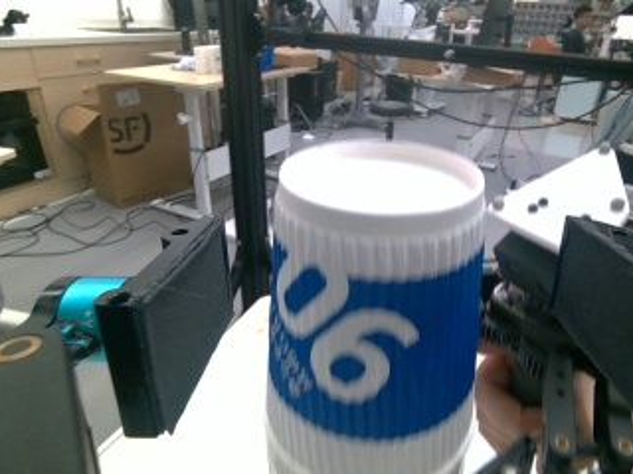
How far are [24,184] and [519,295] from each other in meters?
2.782

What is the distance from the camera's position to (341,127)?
4.040m

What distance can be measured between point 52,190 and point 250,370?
2.432 meters

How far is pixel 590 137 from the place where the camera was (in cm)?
276.8

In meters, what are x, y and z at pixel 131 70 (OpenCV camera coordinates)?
(-0.917, -0.834, 2.219)

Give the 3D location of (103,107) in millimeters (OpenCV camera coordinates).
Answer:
(-1070, -656, 2265)

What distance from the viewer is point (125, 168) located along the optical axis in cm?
244.9

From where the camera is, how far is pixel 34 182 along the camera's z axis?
2.447 meters

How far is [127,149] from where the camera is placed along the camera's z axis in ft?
7.923

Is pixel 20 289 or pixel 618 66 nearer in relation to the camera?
pixel 618 66

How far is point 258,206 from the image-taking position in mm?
1440

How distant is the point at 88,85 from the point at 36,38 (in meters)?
0.320

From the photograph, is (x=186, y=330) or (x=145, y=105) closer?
(x=186, y=330)

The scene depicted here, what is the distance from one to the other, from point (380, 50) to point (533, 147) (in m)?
2.792

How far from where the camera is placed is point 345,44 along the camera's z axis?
1.049 m

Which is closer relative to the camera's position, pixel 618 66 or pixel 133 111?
pixel 618 66

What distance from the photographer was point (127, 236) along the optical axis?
222.0cm
